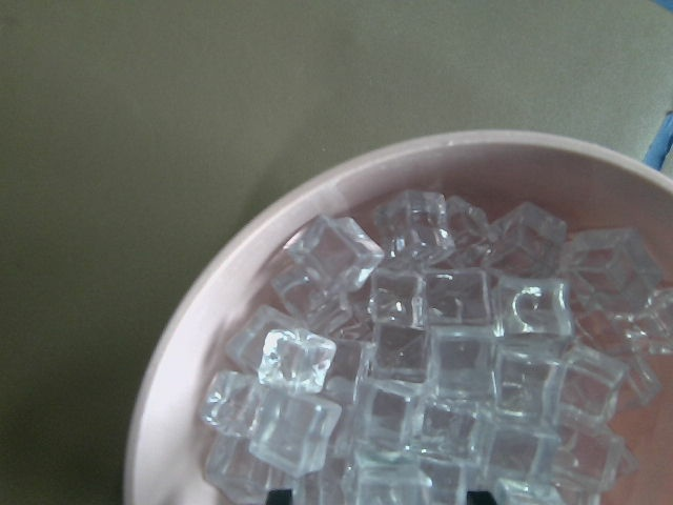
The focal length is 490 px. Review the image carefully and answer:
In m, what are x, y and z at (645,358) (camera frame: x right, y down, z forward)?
(0.112, 0.039, 0.177)

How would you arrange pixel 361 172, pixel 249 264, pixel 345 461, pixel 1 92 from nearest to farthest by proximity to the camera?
pixel 361 172, pixel 249 264, pixel 345 461, pixel 1 92

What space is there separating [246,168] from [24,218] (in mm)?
103

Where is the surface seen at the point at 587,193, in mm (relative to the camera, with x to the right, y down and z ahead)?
(80, -18, 155)

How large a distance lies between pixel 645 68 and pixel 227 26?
0.199 meters

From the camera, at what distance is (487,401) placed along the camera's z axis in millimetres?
173

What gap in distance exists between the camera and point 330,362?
17.2 centimetres

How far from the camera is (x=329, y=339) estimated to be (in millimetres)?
174

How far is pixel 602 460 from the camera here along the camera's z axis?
178 millimetres

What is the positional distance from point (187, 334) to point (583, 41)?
0.221m

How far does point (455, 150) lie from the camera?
134mm

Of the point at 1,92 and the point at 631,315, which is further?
the point at 1,92

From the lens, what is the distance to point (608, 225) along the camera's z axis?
0.550ft

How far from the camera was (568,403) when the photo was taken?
17.7 centimetres

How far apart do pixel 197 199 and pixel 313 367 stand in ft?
0.334

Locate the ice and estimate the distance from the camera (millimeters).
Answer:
[442,347], 174 millimeters

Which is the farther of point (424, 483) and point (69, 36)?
point (69, 36)

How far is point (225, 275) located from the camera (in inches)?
5.33
